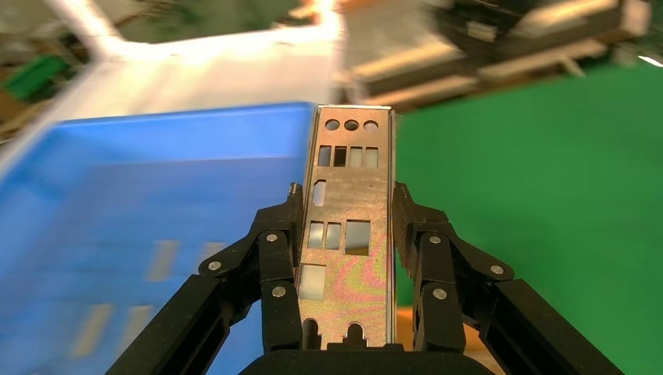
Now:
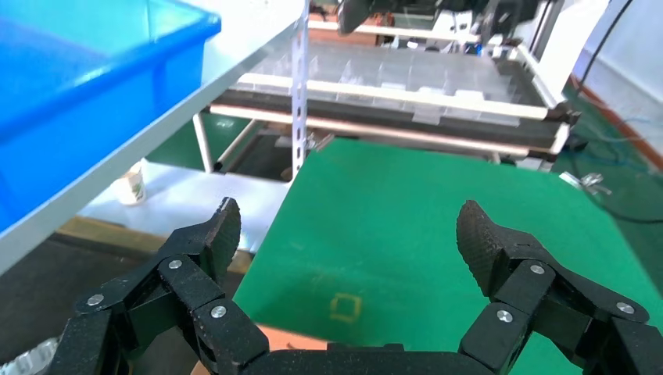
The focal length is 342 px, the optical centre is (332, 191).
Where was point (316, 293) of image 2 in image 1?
hidden
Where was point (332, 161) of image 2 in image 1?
[411, 140]
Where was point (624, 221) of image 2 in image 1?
out of view
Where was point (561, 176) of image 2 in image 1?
[648, 60]
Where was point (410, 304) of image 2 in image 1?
[538, 248]
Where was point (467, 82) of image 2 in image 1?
out of view
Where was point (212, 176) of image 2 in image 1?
hidden
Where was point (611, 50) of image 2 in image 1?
out of view
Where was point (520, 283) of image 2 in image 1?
on the gripper
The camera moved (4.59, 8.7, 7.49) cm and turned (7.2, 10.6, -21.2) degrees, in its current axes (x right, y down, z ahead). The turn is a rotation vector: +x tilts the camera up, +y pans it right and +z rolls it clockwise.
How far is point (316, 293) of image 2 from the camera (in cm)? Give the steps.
Same point in image 1: hidden, so can't triangulate
Estimated depth ≈ 45.3 cm
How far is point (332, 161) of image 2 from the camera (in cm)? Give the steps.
Same point in image 1: (411, 140)
Lens distortion: small
Corrected for the turn = (411, 140) rotated by (-7.2, -10.6, 21.2) degrees = (352, 203)
Disparity in y = 203 - 161 = 42 px
Pixels from centre = 203 - 191 = 12 px
Depth = (focal length · move down - pixels from centre · move ahead) / disparity = (342 · 8.7 - 12 · 7.49) / 42 = (2975.4 - 89.88) / 42 = 2885.52 / 42 = 68.7 cm
